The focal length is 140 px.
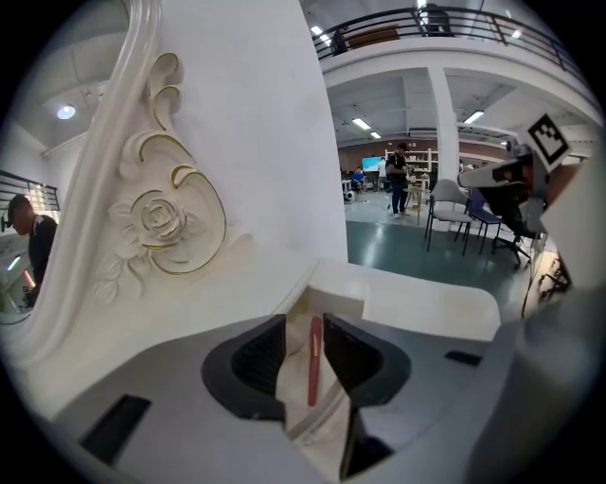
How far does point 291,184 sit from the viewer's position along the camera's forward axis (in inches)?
14.33

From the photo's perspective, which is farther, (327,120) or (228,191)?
(327,120)

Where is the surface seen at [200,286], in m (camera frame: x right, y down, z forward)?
(-0.142, 0.060, 0.162)

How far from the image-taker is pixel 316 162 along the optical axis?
0.45 m

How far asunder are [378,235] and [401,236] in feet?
1.26

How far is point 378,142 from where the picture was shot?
385.0cm

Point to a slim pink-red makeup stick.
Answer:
(313, 359)

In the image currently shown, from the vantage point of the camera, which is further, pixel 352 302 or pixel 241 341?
pixel 352 302

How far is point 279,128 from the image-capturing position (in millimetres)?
303

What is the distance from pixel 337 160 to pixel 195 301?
67.1 centimetres

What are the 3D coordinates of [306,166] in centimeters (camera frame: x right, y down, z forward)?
(0.2, -23.2, 40.6)

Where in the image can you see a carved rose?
(156, 222)

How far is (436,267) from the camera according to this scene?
1.38 m

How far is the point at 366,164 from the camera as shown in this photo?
13.944 ft

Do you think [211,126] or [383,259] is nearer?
[211,126]

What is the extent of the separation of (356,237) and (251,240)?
225.3 cm

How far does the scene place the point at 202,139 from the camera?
179 mm

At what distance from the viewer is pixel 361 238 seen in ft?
7.37
